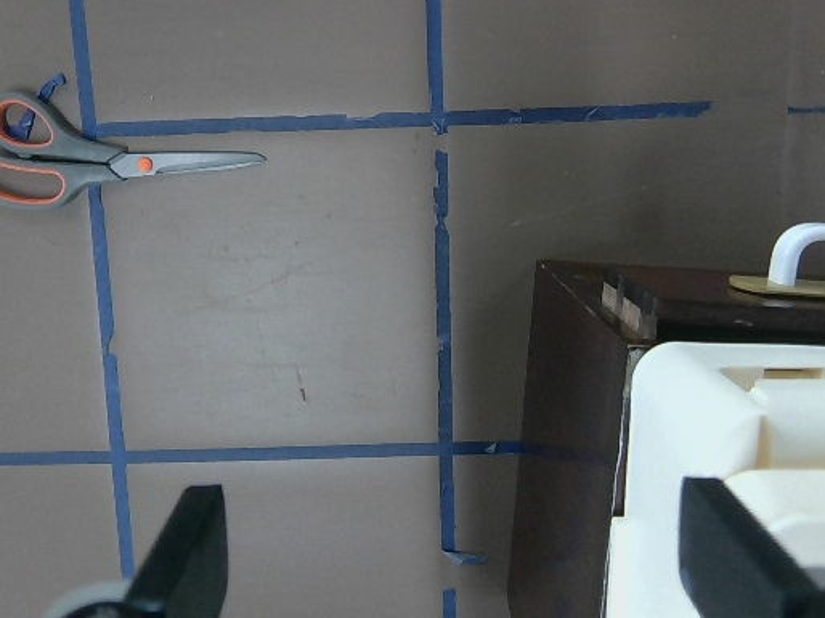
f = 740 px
### what's the in-plane offset to the white bar handle from the tool tip's line
(in cm) Answer in JSON. Use signs: + is left and down.
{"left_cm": -18.0, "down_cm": -3.1}

### In this wrist-cam shot, is the scissors on the left or the right side of the fingers? Answer in JSON.
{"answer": "left"}

### Determine if the end effector, advanced 40 centimeters along its pointing direction, would still be short of the white bar handle. Answer in JSON.
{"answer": false}

### What up/down adjustment of the end effector, in its own frame, centers it on the scissors? (in cm) Answer in JSON. Positive means down.
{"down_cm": -6.3}

### How much does the wrist need to advance for the fingertips to be even with the scissors? (in cm) Answer in JSON.
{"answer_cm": 36.2}

